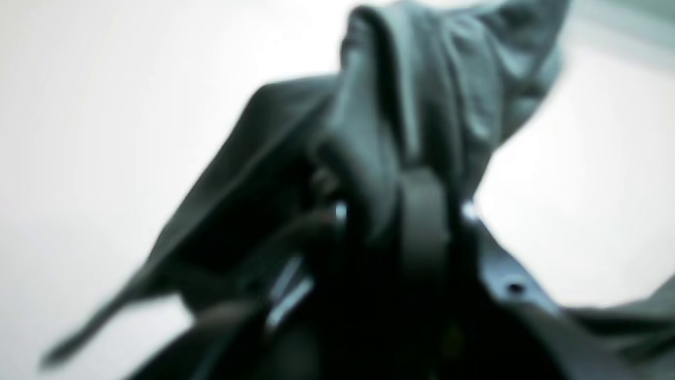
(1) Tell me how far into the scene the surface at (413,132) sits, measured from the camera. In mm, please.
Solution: 114 mm.
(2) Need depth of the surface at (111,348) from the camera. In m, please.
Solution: 0.286 m.
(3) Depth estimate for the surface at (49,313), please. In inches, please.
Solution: 11.5 in.
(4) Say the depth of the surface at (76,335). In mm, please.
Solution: 286 mm.
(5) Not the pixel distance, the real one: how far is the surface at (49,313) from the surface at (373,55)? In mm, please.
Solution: 255 mm.
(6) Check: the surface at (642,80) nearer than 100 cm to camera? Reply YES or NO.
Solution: YES.
